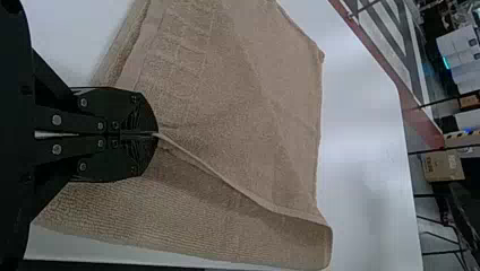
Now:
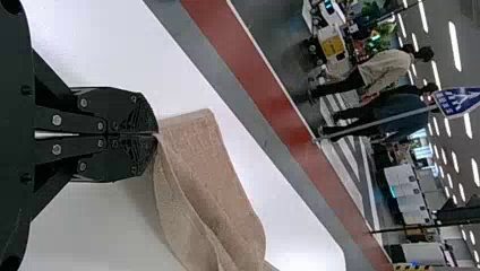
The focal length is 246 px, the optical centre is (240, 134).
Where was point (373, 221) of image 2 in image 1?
[422, 96]
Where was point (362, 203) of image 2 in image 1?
[410, 79]
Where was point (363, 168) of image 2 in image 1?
[411, 43]
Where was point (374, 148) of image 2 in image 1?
[423, 16]
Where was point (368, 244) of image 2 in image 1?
[417, 119]
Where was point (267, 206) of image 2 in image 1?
[316, 24]
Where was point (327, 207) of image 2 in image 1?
hidden
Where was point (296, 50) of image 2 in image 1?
out of view
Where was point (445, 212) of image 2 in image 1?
out of view
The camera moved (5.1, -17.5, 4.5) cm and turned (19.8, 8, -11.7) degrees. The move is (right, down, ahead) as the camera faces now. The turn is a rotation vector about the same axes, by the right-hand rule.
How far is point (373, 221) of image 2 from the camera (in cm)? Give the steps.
Same point in image 1: (422, 96)
Lens distortion: small
Without the rotation = (422, 96) rotated by (-19.8, -8, 11.7) degrees = (373, 214)
Disparity in y = 214 − 221 = -7 px, too small to triangulate
Estimated depth ≈ 543.7 cm
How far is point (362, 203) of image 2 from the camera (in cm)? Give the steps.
Same point in image 1: (410, 79)
Lens distortion: small
Without the rotation = (410, 79) rotated by (-19.8, -8, 11.7) degrees = (363, 195)
Disparity in y = 195 − 203 = -8 px, too small to triangulate
Estimated depth ≈ 509.7 cm
